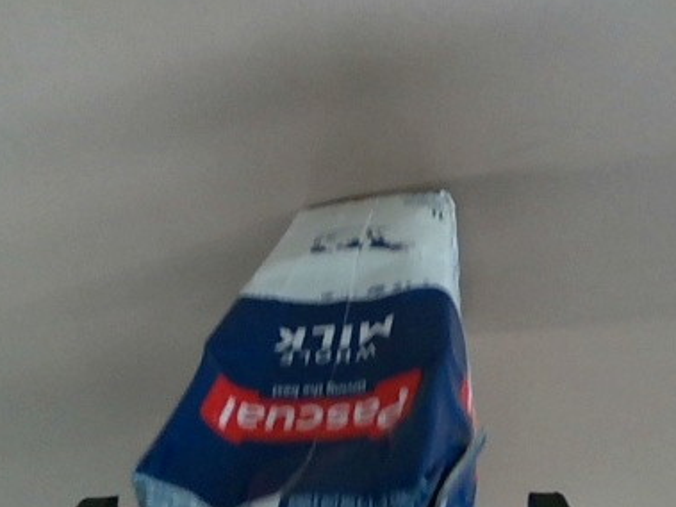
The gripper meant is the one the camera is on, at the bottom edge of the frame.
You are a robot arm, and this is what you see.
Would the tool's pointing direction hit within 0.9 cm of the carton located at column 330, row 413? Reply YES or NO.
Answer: NO
